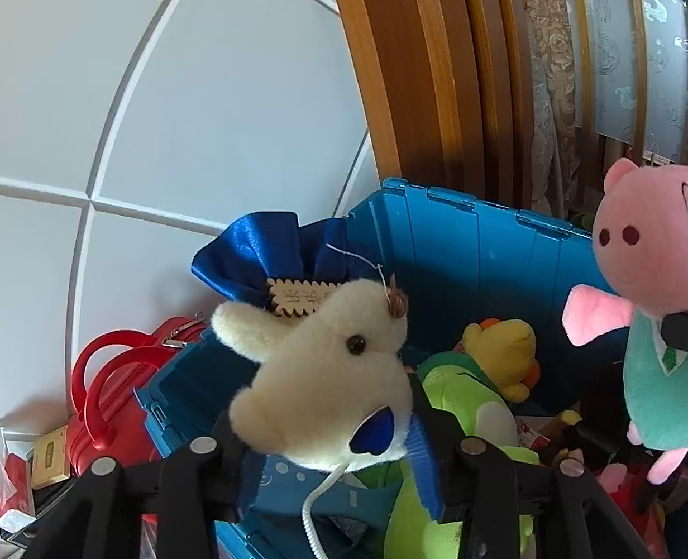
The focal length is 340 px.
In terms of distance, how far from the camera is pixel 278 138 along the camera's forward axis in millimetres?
504

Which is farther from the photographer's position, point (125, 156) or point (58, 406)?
point (58, 406)

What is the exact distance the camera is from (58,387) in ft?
1.280

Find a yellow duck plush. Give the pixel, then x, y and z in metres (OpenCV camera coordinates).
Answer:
[503,351], at (0.186, 0.082, 0.362)

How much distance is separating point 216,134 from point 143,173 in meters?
0.118

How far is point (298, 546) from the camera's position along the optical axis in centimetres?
17.5

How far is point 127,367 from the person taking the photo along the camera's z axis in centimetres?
39.3

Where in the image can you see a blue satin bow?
[257,262]

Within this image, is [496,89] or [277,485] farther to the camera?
[496,89]

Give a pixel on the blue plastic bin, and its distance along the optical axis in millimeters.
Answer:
(476, 249), 402 millimeters

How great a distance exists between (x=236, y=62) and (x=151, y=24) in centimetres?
14.2

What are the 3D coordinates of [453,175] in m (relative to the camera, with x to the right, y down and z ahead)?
(0.209, -0.199, 0.613)

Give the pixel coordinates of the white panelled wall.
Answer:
(56, 138)

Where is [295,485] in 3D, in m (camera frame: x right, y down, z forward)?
(-0.036, 0.156, 0.225)

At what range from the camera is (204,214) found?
0.478m

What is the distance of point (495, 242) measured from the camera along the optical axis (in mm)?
377

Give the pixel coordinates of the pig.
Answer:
(665, 306)

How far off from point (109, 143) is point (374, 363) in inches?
17.65

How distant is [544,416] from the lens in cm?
39.6

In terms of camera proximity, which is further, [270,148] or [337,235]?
[270,148]

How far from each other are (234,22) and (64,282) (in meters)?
0.440

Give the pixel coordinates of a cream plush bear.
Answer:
(329,378)

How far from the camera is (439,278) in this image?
1.541 feet
